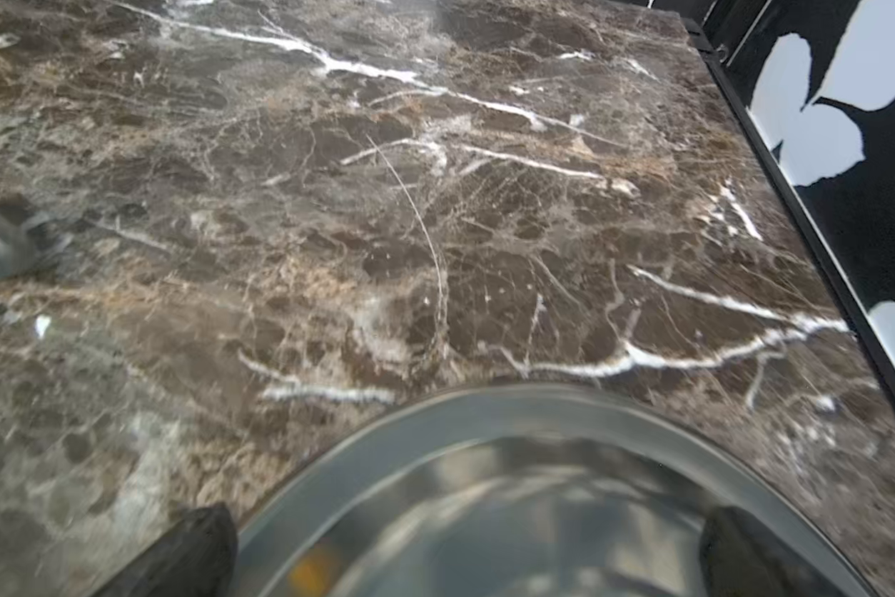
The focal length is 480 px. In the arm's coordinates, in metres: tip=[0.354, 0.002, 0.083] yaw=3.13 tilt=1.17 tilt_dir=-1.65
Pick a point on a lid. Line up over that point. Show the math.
Lid: pixel (525, 479)
Spot straight below the gripper: (427, 585)
Error right in the image ≈ 0.034 m
Error up in the image ≈ 0.030 m
Image right, in the arm's axes = (cos(yaw), sin(yaw)) = (cos(3.13), sin(3.13)) = (-1.000, 0.012)
Image up, in the arm's axes = (-sin(yaw), cos(yaw)) = (-0.012, -1.000)
Move = error right × image right + error up × image up = 0.034 × (-1.000, 0.012) + 0.030 × (-0.012, -1.000) = (-0.034, -0.030) m
Goal = tip + move = (0.354, 0.002) + (-0.034, -0.030) = (0.320, -0.028) m
Distance to move = √((-0.034)² + (-0.030)²) = 0.045 m
Lined up to begin with (within 0.02 m)? 0.045 ≥ 0.02, so no
